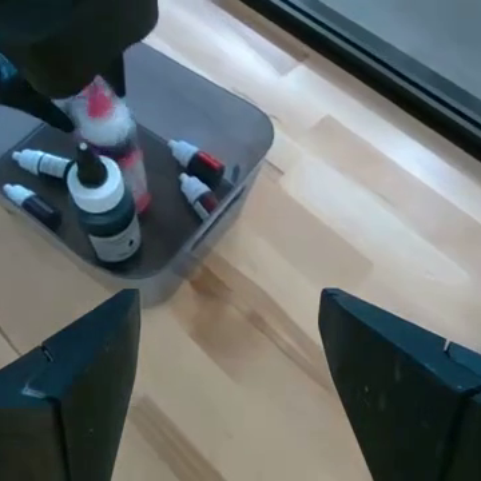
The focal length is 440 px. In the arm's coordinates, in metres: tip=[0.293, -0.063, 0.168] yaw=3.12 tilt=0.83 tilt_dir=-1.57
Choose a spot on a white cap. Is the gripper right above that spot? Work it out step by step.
White cap: pixel (100, 206)
Going straight down, the gripper lands at: (224, 403)
Offset right in the picture ≈ -0.064 m
Offset up in the picture ≈ 0.085 m
Picture right, in the arm's axes = (cos(yaw), sin(yaw)) = (cos(3.12), sin(3.12)) = (-1.000, 0.022)
Picture up, in the arm's axes = (-sin(yaw), cos(yaw)) = (-0.022, -1.000)
Move = offset right × picture right + offset up × picture up = -0.064 × (-1.000, 0.022) + 0.085 × (-0.022, -1.000) = (0.062, -0.086) m
Target = tip + move = (0.293, -0.063) + (0.062, -0.086) = (0.355, -0.149) m
Length of the move = √(0.062² + (-0.086)²) = 0.106 m
Lined up (within 0.02 m)? 0.106 ≥ 0.02, so no
